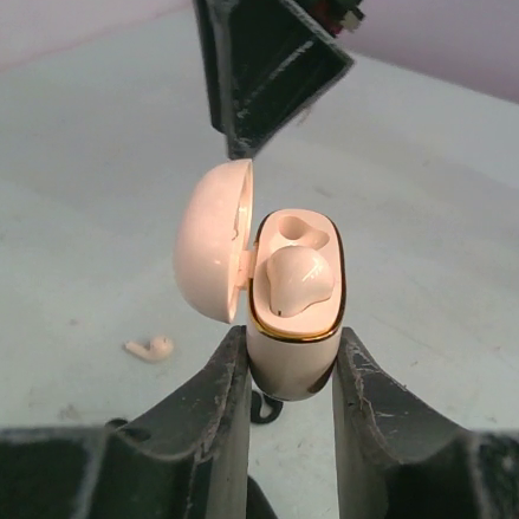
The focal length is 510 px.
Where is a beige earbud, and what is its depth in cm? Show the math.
Pixel: (300, 276)
Opposite edges: (296, 246), (304, 309)
Apparent span = √((304 − 296)² + (309 − 246)²) = 64 px
Physical span ≈ 1.4 cm
Distance from the camera = focal length × physical span / apparent span = 510 × 1.4 / 64 = 11.2 cm
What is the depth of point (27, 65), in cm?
62.0
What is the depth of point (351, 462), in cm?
9.0
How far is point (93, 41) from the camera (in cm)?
68.5
